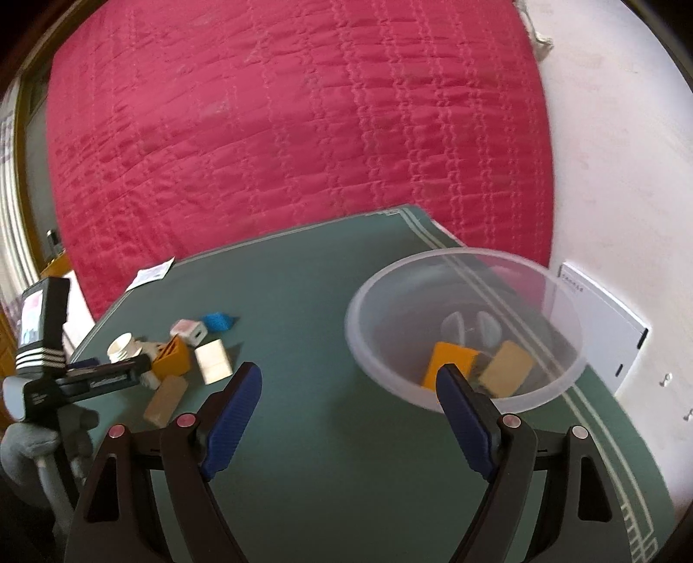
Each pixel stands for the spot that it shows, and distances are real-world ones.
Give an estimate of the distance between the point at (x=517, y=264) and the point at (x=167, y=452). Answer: Roughly 0.332 metres in a straight line.
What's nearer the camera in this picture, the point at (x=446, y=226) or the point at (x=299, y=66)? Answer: The point at (x=299, y=66) is closer.
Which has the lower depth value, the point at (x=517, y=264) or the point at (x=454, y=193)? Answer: The closer one is the point at (x=517, y=264).
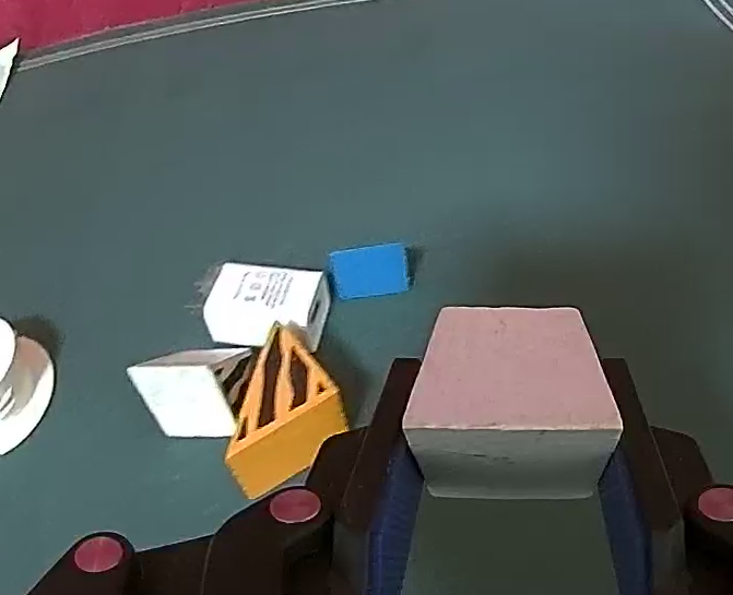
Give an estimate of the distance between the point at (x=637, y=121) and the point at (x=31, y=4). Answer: Roughly 0.523 metres in a straight line.
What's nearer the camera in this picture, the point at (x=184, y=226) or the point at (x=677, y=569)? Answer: The point at (x=677, y=569) is closer.
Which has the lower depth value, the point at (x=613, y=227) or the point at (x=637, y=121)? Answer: The closer one is the point at (x=613, y=227).
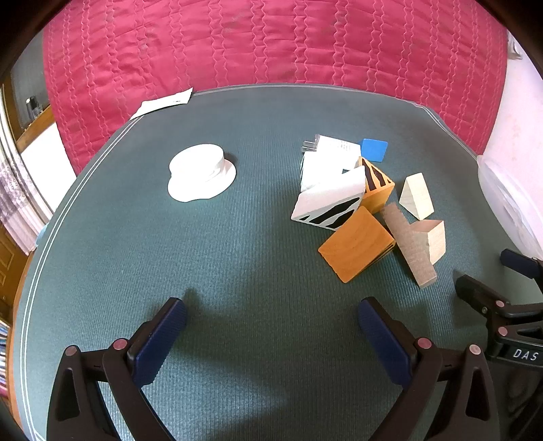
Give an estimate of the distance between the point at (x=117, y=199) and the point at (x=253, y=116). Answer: Roughly 0.217 metres in a straight line.
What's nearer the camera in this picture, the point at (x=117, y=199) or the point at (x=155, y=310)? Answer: The point at (x=155, y=310) is closer.
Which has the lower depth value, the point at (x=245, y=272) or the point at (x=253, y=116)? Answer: The closer one is the point at (x=245, y=272).
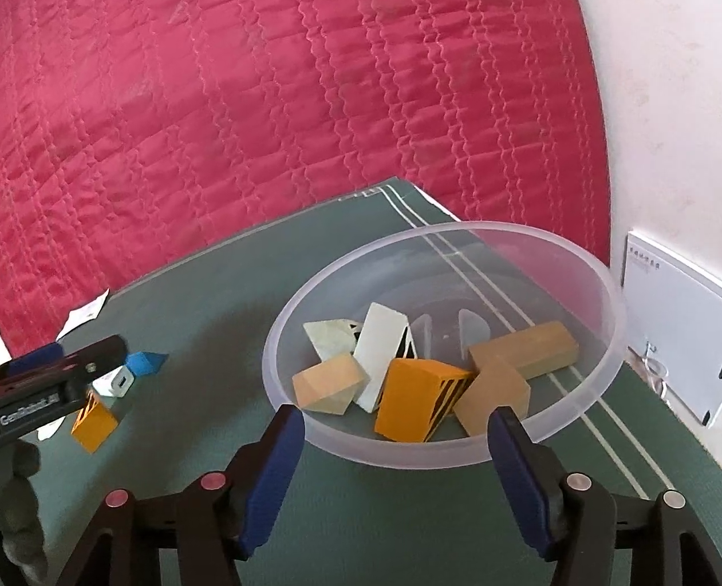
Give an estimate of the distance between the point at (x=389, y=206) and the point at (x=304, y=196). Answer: Roughly 0.204 metres in a straight line.
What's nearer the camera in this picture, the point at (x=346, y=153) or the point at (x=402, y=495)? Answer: The point at (x=402, y=495) is closer.
